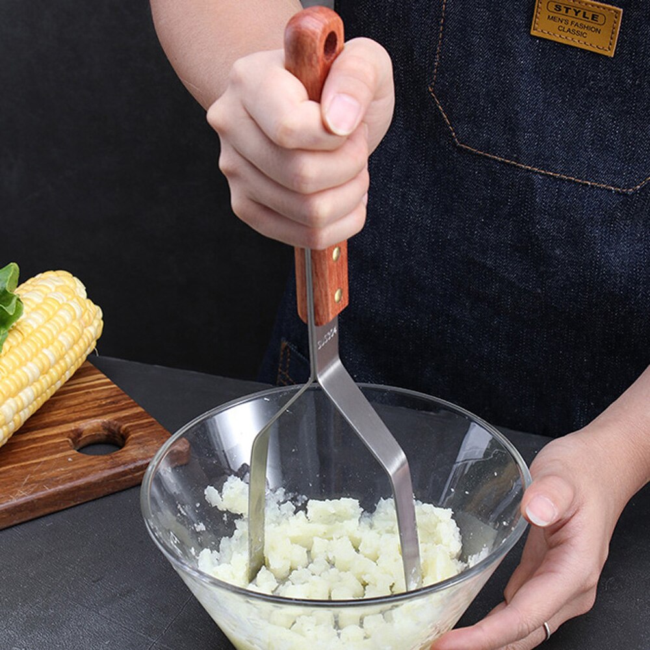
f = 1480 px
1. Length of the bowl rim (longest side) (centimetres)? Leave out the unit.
18.8
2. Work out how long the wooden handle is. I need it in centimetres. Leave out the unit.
14.0
